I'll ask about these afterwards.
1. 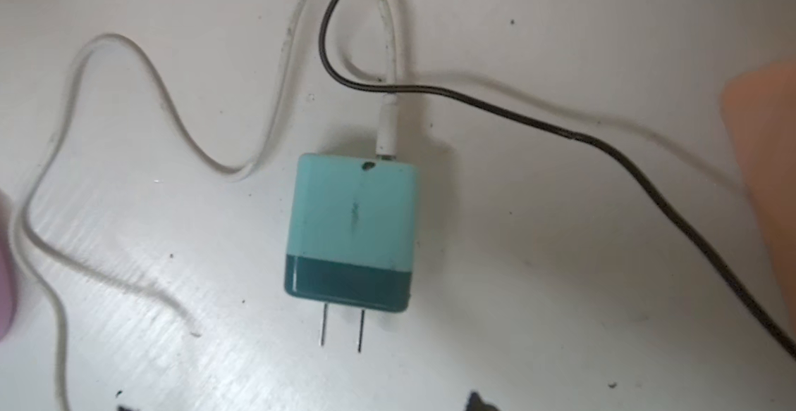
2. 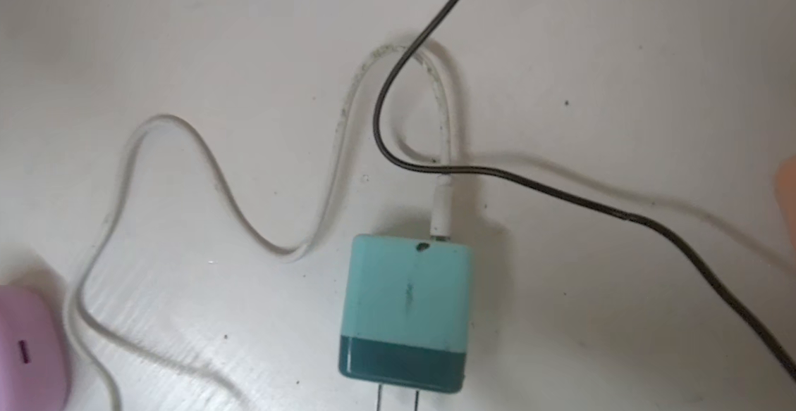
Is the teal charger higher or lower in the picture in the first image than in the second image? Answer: higher
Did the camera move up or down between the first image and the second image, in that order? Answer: up
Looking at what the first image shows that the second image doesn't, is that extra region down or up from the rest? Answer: down
